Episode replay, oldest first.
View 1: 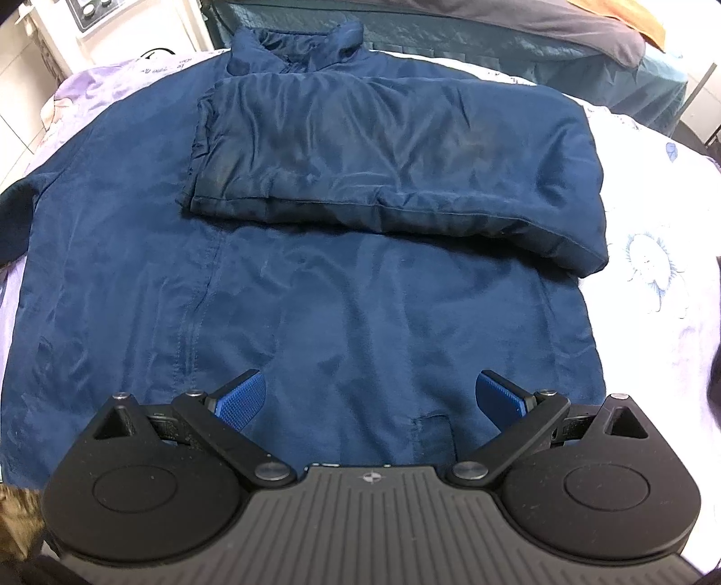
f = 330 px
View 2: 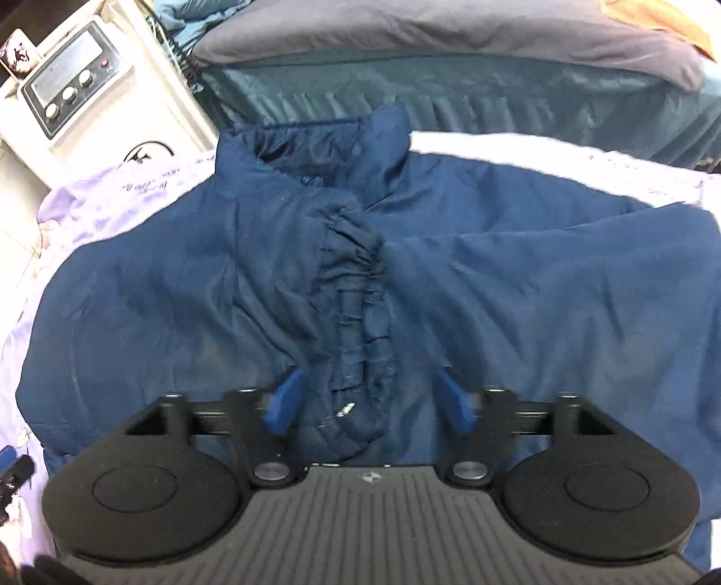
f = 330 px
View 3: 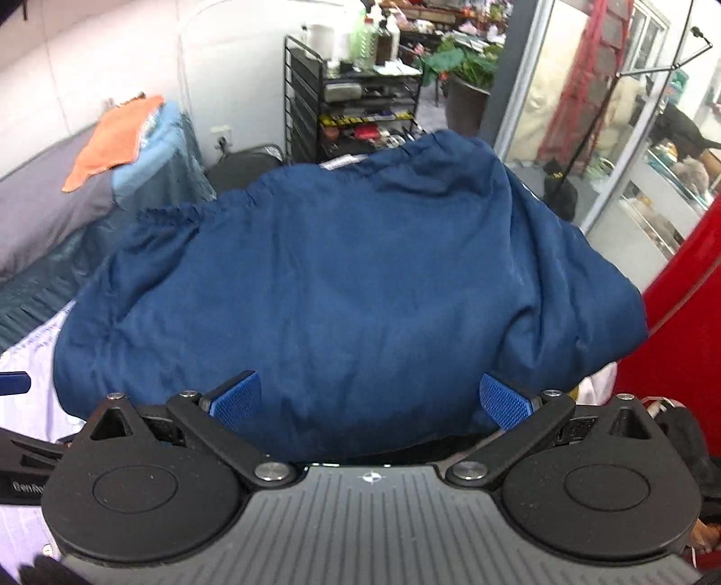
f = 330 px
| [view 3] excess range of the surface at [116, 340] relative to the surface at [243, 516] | 21.3 centimetres. |
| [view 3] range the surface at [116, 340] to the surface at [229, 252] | 14.7 centimetres. |
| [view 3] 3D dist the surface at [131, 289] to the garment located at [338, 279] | 23.4 centimetres. |
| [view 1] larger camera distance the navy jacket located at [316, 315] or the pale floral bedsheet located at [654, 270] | The pale floral bedsheet. |
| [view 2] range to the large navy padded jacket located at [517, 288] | 14.6 centimetres. |
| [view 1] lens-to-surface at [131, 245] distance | 24.2 centimetres. |
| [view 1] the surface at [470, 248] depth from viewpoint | 22.3 centimetres. |
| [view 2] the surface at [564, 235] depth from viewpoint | 15.7 centimetres. |
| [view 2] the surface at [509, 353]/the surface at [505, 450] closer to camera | The surface at [505, 450]. |
